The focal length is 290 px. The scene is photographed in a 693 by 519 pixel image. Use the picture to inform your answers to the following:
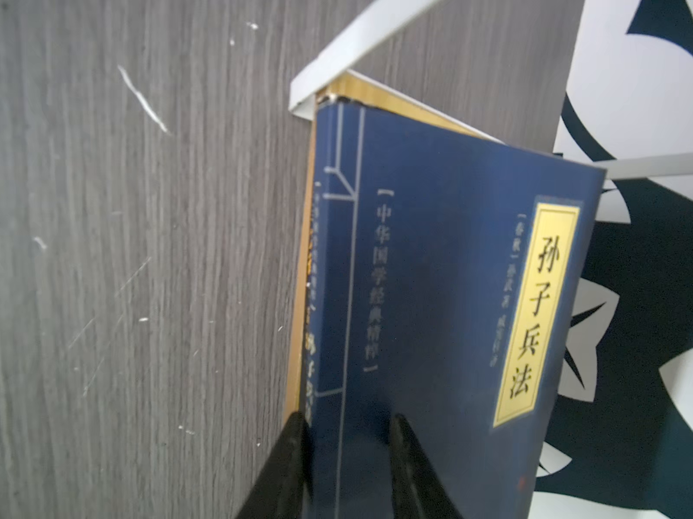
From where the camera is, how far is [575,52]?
0.981 feet

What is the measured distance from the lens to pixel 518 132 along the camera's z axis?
25.0 cm

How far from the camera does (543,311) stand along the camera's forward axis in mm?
124

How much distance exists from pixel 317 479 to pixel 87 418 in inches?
4.40

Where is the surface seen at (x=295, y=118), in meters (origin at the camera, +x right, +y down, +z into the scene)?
(-0.026, -0.066, 0.148)

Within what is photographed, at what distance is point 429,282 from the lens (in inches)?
3.43

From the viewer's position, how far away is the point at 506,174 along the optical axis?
0.097 meters

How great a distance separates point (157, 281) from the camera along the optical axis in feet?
0.427

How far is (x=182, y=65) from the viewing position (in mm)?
121

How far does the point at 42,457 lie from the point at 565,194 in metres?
0.233

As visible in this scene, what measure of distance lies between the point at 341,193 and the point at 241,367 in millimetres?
124

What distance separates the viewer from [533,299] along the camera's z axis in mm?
119

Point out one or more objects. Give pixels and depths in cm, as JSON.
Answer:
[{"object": "navy blue book", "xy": [445, 270], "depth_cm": 9.0}]

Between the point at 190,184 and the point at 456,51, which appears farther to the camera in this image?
the point at 456,51

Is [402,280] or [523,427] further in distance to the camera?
[523,427]

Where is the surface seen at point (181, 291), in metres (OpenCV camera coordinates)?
(-0.075, 0.014, 0.136)

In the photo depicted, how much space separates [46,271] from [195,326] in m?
0.055

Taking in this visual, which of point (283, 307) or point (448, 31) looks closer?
point (283, 307)
